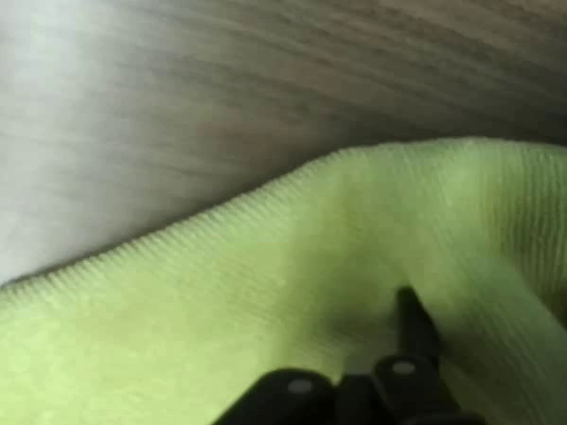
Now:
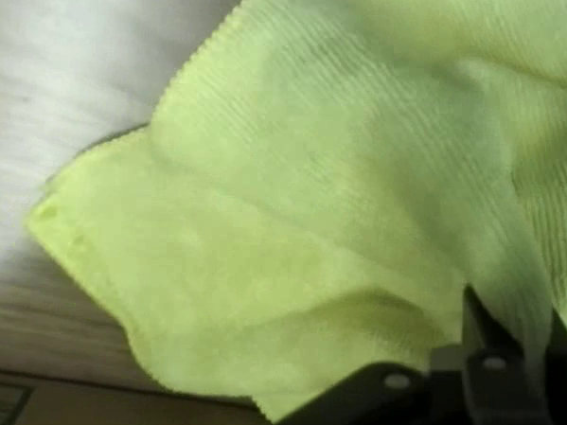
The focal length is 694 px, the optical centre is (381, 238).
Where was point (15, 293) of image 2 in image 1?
out of view
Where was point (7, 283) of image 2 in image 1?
out of view
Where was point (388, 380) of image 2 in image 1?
on the gripper
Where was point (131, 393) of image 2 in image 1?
out of view
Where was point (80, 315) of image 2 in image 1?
out of view
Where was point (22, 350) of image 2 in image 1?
out of view
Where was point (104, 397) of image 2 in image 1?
out of view
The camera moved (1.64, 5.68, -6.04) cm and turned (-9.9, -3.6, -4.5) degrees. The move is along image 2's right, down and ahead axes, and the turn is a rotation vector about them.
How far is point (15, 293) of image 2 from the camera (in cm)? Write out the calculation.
In image 1: out of view, so can't triangulate
Depth by eye ≈ 27.2 cm
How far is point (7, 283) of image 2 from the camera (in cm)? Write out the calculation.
In image 1: out of view, so can't triangulate
Depth by eye ≈ 27.0 cm
